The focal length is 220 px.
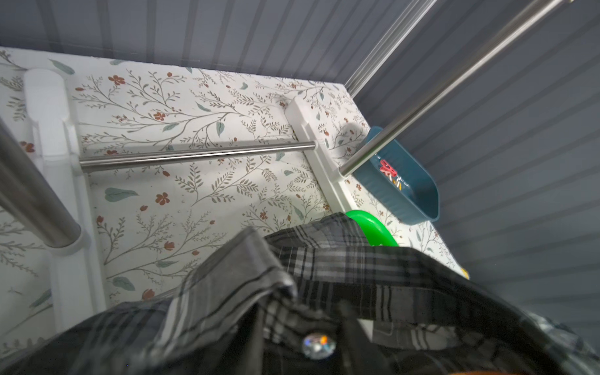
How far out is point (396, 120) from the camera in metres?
0.322

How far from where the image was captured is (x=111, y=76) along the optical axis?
0.321 metres

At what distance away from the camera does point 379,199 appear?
52.6 centimetres

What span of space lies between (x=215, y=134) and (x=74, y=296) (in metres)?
0.260

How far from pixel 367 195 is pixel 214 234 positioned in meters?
0.355

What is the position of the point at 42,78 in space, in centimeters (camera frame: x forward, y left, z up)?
(23.3, 27.7, 10.9)

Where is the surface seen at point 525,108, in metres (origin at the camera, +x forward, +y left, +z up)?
(0.476, -0.483, 0.160)

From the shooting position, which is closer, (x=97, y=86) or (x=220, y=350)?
(x=220, y=350)

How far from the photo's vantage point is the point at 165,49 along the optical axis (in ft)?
1.221

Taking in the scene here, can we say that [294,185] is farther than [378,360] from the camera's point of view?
Yes

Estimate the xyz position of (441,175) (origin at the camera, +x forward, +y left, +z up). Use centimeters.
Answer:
(62.0, -39.6, 3.1)

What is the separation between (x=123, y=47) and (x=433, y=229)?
76.0cm

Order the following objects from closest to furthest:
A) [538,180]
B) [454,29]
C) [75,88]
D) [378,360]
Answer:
[378,360] < [75,88] < [538,180] < [454,29]

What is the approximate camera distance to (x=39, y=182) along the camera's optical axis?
0.400 feet

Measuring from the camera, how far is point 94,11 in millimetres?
290

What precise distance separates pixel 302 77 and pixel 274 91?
0.138 m

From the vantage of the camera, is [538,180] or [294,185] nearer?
[294,185]

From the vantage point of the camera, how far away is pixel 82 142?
0.266 m

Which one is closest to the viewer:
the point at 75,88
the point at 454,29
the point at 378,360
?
the point at 378,360

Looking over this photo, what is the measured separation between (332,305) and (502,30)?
311 mm

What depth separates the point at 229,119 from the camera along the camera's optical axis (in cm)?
40.2

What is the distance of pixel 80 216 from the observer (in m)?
0.202

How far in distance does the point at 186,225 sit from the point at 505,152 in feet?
2.221
